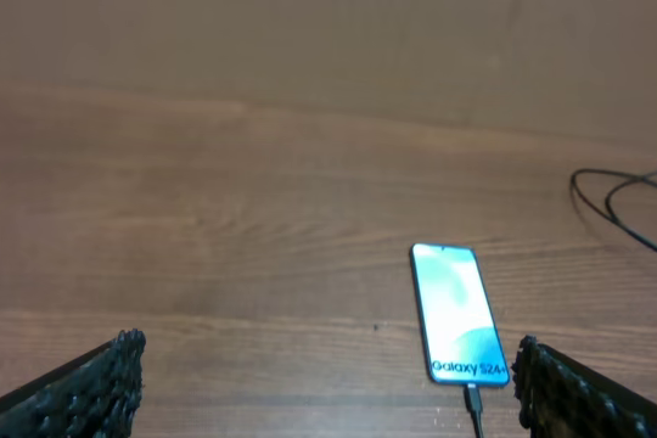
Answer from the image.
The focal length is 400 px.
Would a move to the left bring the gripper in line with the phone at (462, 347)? no
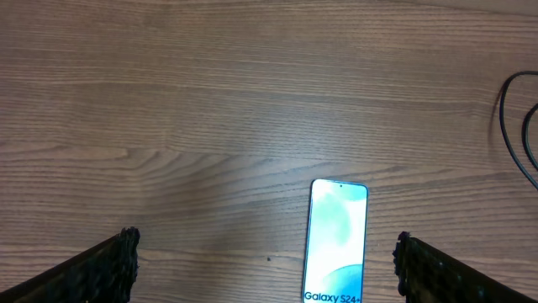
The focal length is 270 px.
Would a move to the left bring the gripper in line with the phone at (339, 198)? no
